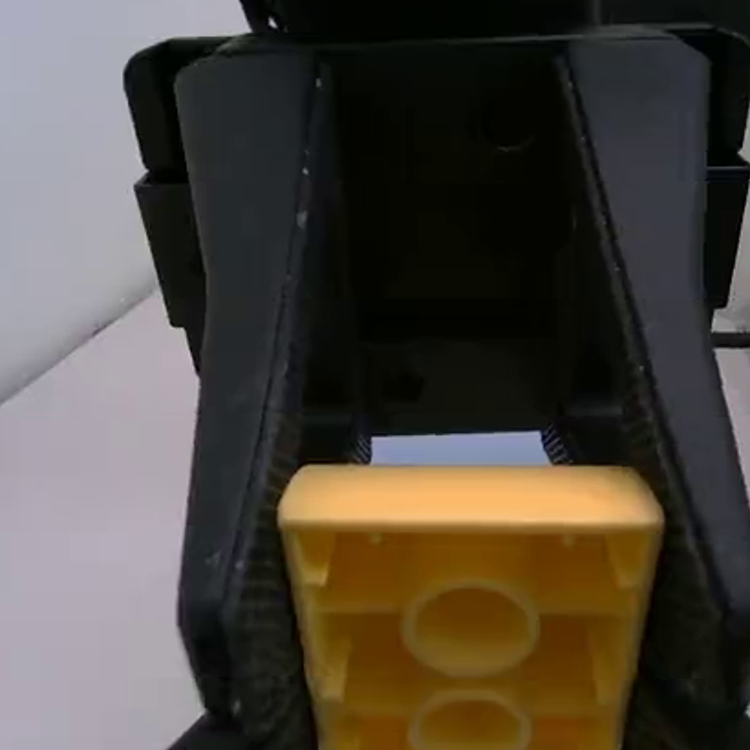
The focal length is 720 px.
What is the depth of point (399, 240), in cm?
11.6
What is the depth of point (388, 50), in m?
0.100
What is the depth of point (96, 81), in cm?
67.0
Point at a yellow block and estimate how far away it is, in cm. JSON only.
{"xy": [472, 599], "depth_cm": 6.8}
